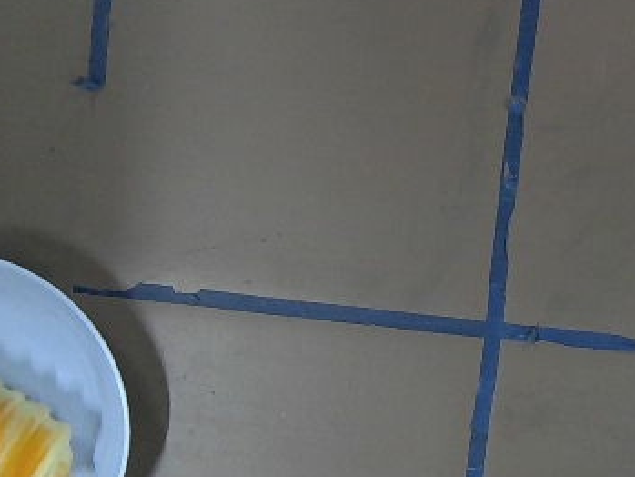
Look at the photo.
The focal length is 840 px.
(1) distance camera the spot at [321, 152]
Use a full sentence.
Solution: Looking through the camera, the spot at [321, 152] is about 49.9 centimetres away.
(2) Need depth of the spot at [113, 70] from the camera. Use a full sentence.
Solution: From the lens, the spot at [113, 70] is about 51.6 centimetres away.
(3) Where along the depth axis is the spot at [350, 22], counting from the camera? Use a full sentence.
Solution: The camera sees the spot at [350, 22] at a depth of 49.4 centimetres.
(4) Estimate the camera's range to the spot at [479, 219]. Use a full sentence.
Solution: The camera is separated from the spot at [479, 219] by 48.6 centimetres.
(5) how far is the spot at [113, 70] from the spot at [350, 22] in real life
Use a full sentence.
Solution: Between the spot at [350, 22] and the spot at [113, 70], the distance is 14.0 centimetres.
(6) What's the distance to the spot at [106, 390] from the camera position? Use a full sentence.
Solution: The spot at [106, 390] sits 51.7 centimetres from the camera.
